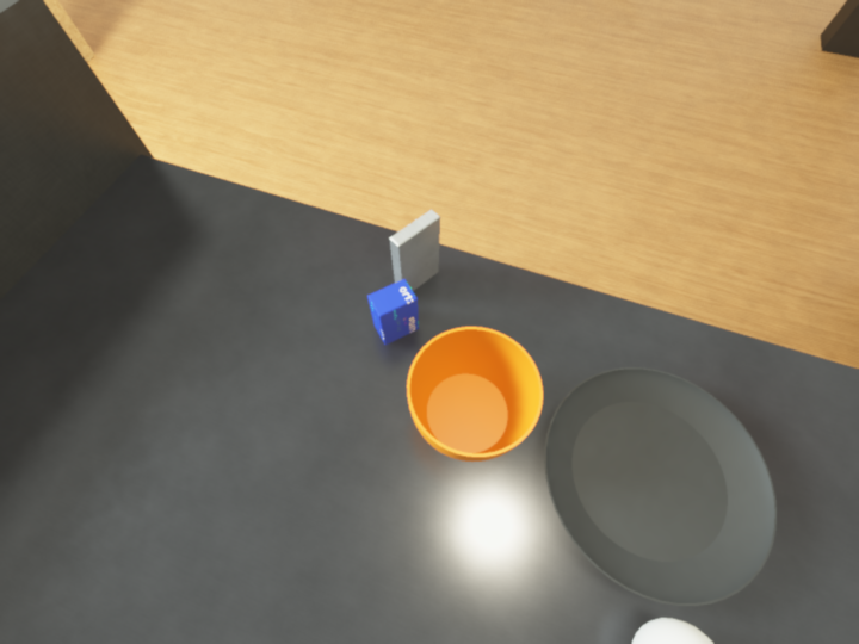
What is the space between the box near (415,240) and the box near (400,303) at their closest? 13 millimeters
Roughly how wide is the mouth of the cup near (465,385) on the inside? 89 millimeters
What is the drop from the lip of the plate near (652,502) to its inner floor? 14 millimeters
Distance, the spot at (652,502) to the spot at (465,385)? 162 millimeters
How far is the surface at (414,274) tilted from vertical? 0°
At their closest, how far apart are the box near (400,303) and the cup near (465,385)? 41 millimeters
